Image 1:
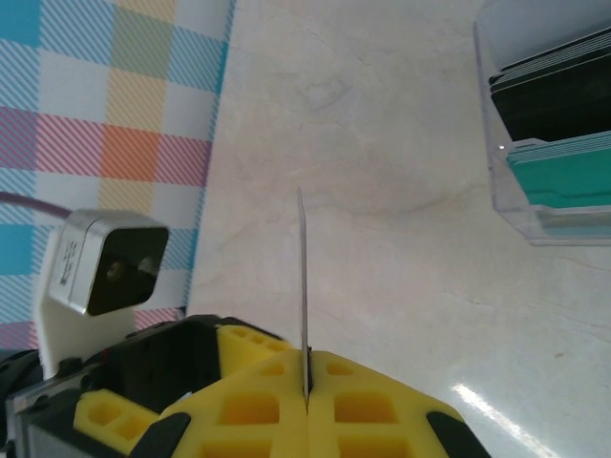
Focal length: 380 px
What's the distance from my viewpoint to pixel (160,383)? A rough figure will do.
192 mm.
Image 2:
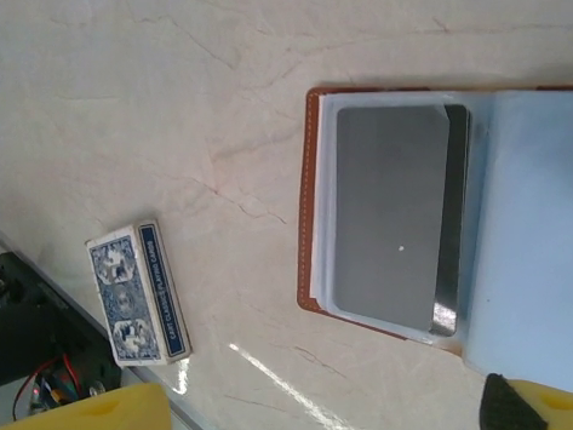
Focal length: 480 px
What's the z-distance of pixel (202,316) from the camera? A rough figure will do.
295 mm.
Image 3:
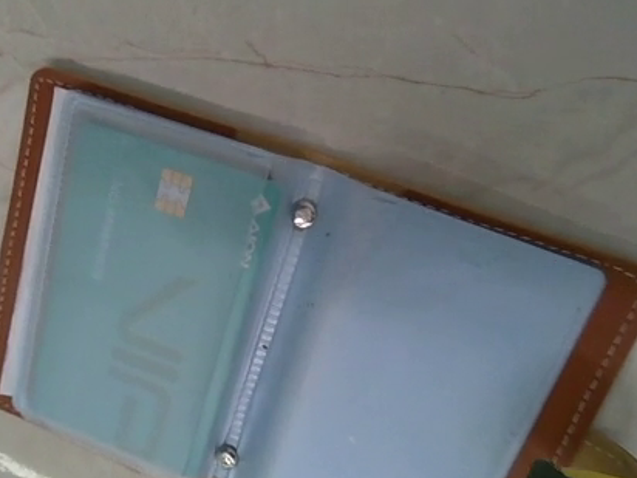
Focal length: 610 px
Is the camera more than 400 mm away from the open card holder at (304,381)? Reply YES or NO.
NO.
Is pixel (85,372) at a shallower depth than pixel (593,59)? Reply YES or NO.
NO.
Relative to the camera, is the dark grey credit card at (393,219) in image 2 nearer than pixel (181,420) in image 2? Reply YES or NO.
YES.
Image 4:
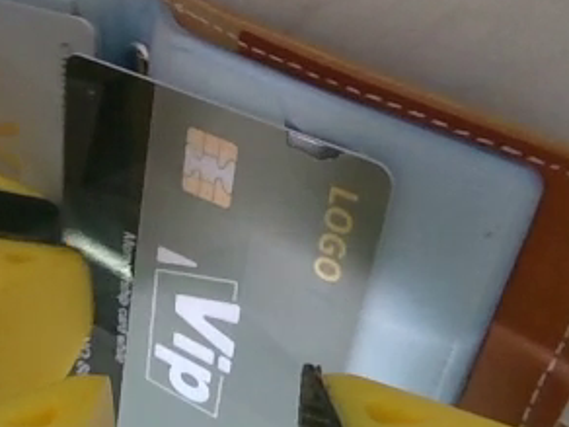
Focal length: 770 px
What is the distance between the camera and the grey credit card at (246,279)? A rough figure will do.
118 mm.
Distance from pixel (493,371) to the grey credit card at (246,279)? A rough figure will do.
37 mm.
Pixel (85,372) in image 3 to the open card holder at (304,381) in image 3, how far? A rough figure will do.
62 mm.
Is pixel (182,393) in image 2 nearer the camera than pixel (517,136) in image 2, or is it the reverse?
Pixel (517,136) in image 2.
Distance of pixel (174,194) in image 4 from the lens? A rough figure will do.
117 mm.
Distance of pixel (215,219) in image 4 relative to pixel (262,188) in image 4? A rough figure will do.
10 mm.
